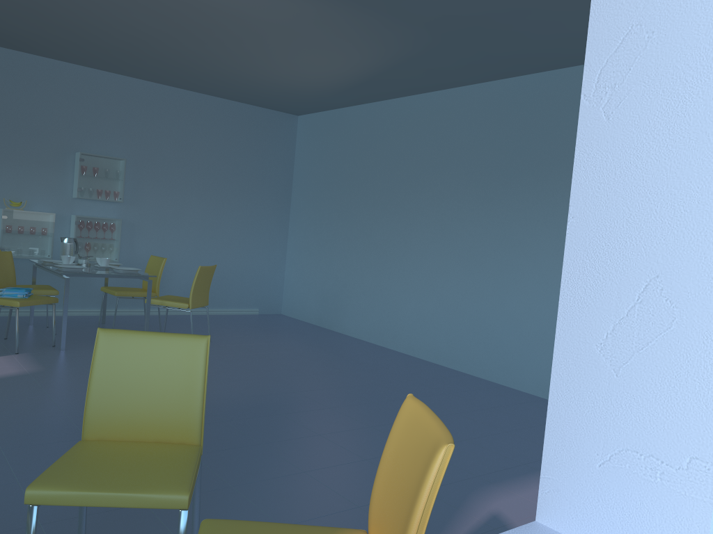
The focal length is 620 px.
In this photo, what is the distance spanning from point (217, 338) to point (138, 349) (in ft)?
12.7

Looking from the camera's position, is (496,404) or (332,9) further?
(496,404)

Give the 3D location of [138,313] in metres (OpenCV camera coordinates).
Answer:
(-2.36, 0.50, 6.69)

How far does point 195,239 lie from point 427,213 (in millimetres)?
2830

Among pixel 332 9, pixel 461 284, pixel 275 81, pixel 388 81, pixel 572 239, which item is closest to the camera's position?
pixel 572 239

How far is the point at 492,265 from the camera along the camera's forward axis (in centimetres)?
500

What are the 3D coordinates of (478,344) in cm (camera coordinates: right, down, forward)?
(100, 64, 509)

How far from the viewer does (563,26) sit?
3.91 m

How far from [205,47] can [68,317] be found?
302 centimetres

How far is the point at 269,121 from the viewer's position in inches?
294

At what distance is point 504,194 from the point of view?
197 inches

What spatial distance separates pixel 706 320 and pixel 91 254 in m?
6.32

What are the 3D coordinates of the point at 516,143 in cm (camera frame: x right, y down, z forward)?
(130, -100, 499)

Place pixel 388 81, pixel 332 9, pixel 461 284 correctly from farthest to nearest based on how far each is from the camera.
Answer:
1. pixel 388 81
2. pixel 461 284
3. pixel 332 9

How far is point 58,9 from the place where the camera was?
4464mm

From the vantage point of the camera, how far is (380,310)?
6.17 m

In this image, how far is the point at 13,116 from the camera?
579 cm

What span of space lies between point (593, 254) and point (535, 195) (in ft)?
13.8

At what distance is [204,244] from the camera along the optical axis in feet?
23.3

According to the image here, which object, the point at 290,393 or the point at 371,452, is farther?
the point at 290,393

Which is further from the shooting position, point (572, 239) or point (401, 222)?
point (401, 222)

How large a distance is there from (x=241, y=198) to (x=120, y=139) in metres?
1.51

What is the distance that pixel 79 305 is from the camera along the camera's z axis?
6317mm
